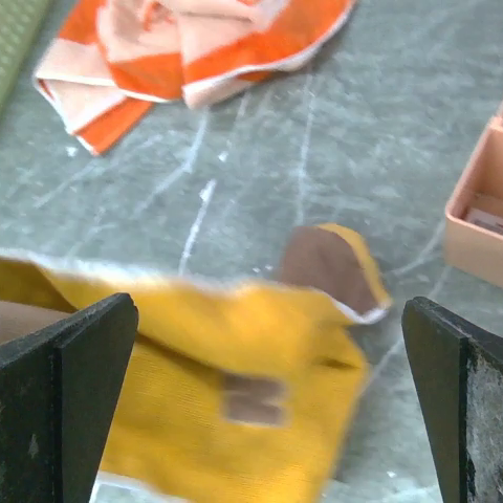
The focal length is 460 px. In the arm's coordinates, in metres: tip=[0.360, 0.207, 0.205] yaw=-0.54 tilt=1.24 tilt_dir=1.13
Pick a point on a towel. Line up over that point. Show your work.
Towel: pixel (139, 52)
Going straight down, the gripper lands at: (357, 368)
Gap right in the picture ≈ -0.184 m
Gap up in the picture ≈ 0.290 m
Picture right, in the arm's axes = (cos(yaw), sin(yaw)) = (cos(-0.54), sin(-0.54)) = (0.858, -0.514)
Picture up, in the arm's axes = (-sin(yaw), cos(yaw)) = (0.514, 0.858)
Move = gap right * picture right + gap up * picture up = -0.184 * (0.858, -0.514) + 0.290 * (0.514, 0.858) = (-0.009, 0.343) m
Target = tip + move = (0.360, 0.207) + (-0.009, 0.343) = (0.351, 0.550) m
Distance to move = sqrt((-0.009)^2 + 0.343^2) = 0.343 m
Lined up already (within 0.02 m)? 0.343 >= 0.02, so no
